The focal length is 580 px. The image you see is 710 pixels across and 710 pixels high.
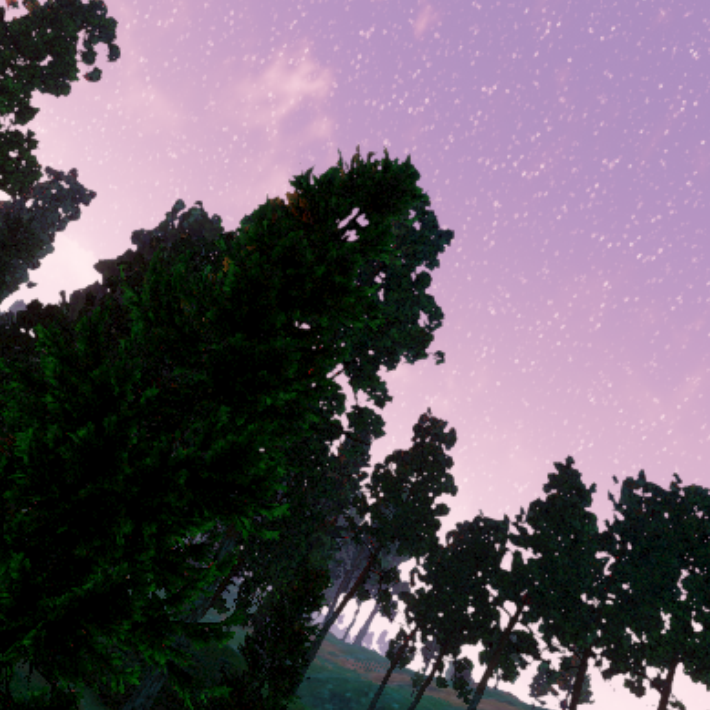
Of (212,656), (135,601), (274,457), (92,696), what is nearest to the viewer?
(135,601)

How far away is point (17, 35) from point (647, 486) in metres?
85.6

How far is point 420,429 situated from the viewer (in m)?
69.1

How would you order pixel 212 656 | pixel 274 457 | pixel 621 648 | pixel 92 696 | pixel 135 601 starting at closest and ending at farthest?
pixel 135 601, pixel 274 457, pixel 92 696, pixel 212 656, pixel 621 648

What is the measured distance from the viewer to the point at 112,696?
51878 millimetres

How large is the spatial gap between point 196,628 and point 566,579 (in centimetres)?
5313

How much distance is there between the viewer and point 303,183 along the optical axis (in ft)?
48.8

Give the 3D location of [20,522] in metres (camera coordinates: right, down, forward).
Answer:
(-7.42, 3.62, 13.10)

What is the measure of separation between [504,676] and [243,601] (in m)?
24.4

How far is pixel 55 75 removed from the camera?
60.2m

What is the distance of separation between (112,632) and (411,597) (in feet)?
220

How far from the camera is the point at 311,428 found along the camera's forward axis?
5745 centimetres

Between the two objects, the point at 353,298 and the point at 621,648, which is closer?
the point at 353,298

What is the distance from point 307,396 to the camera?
15.3 m

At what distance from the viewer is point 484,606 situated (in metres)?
61.1

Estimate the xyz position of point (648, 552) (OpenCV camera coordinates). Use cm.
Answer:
(2814, 1838, 6249)

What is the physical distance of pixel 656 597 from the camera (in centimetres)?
6019

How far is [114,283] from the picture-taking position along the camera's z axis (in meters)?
53.8

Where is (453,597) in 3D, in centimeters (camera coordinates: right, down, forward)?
(926, 2299, 6212)

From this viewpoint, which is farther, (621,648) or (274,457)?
(621,648)

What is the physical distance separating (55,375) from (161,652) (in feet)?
16.4

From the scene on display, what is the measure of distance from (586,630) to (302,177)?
56305 millimetres

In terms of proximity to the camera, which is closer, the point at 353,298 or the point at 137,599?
the point at 137,599
